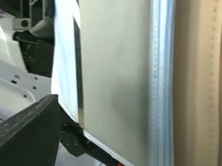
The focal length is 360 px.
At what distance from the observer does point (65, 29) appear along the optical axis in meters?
0.180

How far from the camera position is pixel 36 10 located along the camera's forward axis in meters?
0.280

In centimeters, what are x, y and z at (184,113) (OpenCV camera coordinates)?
(2.5, 1.0, 12.0)

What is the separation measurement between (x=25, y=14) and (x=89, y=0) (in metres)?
0.162

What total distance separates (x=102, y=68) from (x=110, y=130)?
0.027m

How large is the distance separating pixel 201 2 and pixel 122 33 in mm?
37

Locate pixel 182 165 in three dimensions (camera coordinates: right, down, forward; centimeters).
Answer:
(2.6, 3.0, 12.8)

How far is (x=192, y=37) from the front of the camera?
0.359 feet

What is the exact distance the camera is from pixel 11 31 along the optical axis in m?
0.428

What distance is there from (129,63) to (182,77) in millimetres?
24

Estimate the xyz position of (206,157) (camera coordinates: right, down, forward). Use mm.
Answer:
(32, 25, 119)

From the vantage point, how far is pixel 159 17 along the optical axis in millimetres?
113

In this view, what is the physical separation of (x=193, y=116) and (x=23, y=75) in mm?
452

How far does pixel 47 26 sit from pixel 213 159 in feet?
0.544

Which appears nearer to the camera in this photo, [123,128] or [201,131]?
[201,131]

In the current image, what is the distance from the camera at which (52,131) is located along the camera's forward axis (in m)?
0.105

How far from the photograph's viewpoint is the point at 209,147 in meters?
0.117

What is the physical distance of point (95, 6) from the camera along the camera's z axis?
0.147 meters

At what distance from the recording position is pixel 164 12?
4.36 inches

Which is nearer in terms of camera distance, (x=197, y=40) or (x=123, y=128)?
(x=197, y=40)
